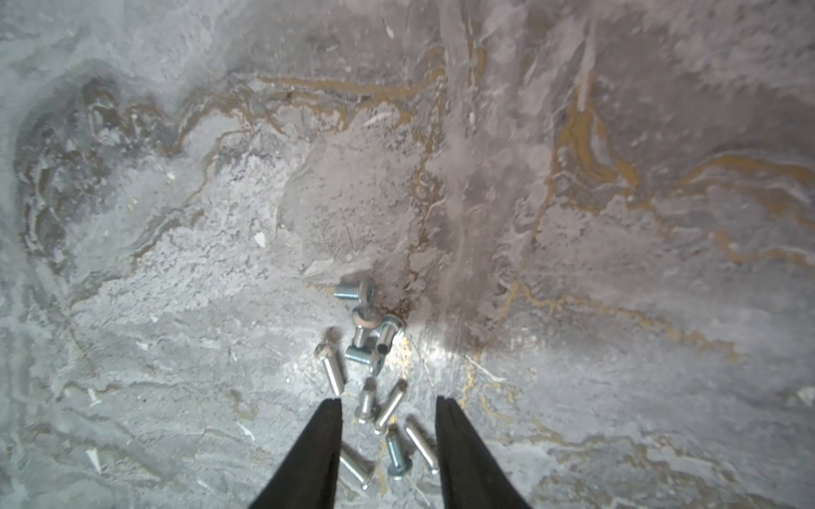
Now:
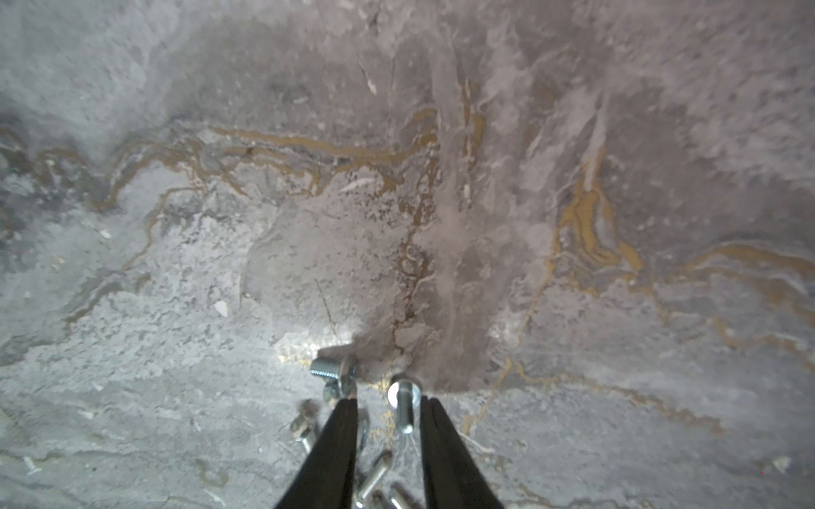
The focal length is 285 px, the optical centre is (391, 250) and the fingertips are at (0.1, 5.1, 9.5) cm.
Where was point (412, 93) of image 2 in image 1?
[424, 34]
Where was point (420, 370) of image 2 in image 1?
[433, 295]
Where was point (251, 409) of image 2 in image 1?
[281, 337]
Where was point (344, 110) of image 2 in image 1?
[367, 53]
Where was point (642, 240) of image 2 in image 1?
[636, 155]
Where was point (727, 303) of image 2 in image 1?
[728, 216]
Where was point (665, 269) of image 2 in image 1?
[662, 184]
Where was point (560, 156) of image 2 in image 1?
[555, 80]
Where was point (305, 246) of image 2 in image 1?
[332, 178]
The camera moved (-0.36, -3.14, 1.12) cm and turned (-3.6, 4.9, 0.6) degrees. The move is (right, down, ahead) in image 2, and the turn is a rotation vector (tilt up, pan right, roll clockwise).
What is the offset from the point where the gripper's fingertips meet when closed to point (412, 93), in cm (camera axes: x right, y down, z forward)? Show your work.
In image 1: (424, 34)
Lens distortion: small, but non-square pixels can throw off triangulation
Depth ~ 7.8 cm
Right of the camera ~ 0.6 cm
Down from the camera ~ -4.0 cm
Offset = (right, down, depth) - fingertips = (0.6, -4.0, 7.8) - (0.1, 5.1, 9.5) = (0.5, -9.1, -1.7) cm
Is that point where the fingertips would close? no
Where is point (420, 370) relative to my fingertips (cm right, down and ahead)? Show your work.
In image 1: (433, 295)
Lens distortion: small
Without the rotation = (433, 295) rotated by (3.6, -4.9, -0.6) degrees = (408, 276)
Shift in y = 276 - 370 = -94 px
Pixels from centre = 276 - 250 = 26 px
Depth = (focal length * move down - pixels from centre * move ahead) / shift = (285 * (-3.14) - 26 * 1.12) / (-94) = (-894.9 - 29.12) / (-94) = -924.02 / (-94) = 9.8 cm
Right of the camera ~ 1.0 cm
Down from the camera ~ 3.9 cm
Offset = (right, down, depth) - fingertips = (1.0, 3.9, 9.8) - (0.1, 5.1, 9.5) = (0.9, -1.2, 0.3) cm
Is that point where the fingertips would close? maybe
